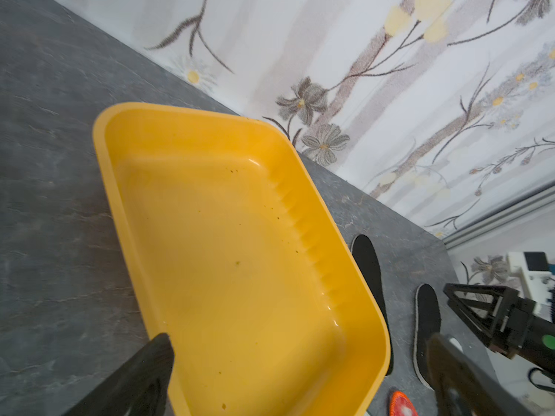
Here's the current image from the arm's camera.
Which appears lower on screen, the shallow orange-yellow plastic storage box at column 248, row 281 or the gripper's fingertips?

the gripper's fingertips

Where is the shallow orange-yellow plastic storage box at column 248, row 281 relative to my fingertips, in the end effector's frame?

left: 0.066 m, down: 0.124 m, forward: 0.170 m

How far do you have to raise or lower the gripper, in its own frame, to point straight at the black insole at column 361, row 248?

down: 0.203 m

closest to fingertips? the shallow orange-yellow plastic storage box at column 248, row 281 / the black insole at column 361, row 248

the shallow orange-yellow plastic storage box

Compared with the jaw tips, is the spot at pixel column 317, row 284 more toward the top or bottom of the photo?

top

